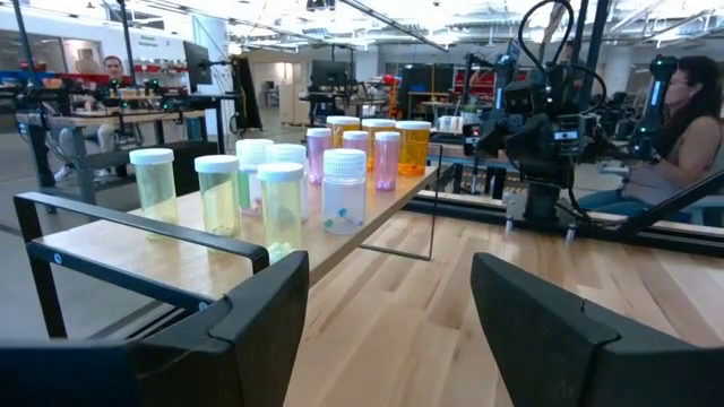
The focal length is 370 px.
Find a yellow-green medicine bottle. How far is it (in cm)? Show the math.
Pixel: (217, 167)
Opposite edges: (200, 196), (237, 195)
Span in pixels = sqrt((237 - 200)^2 + (196 - 195)^2) = 37 px
True span: about 2.3 cm
Distance = focal length * true span / span in pixels = 370 * 2.3 / 37 = 23.0 cm
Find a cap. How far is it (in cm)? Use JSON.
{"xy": [147, 156], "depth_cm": 24.0}
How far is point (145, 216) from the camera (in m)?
0.256
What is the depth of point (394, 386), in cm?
32.3
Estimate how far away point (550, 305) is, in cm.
7.2
